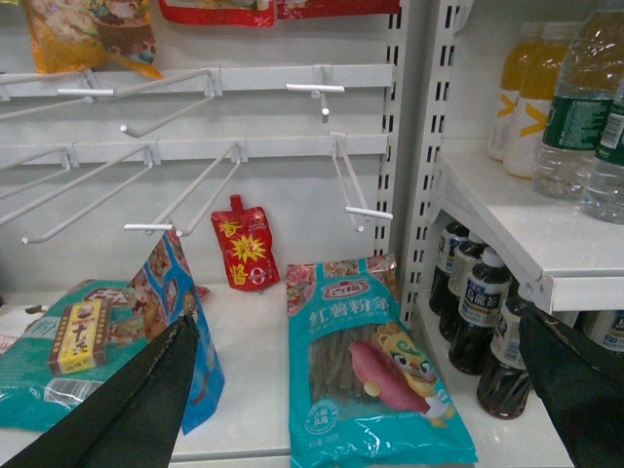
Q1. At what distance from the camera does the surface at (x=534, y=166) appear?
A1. 486 millimeters.

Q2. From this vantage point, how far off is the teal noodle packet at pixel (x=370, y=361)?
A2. 509 millimeters.

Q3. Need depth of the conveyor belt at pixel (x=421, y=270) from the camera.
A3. I can't tell, because I don't see any conveyor belt.

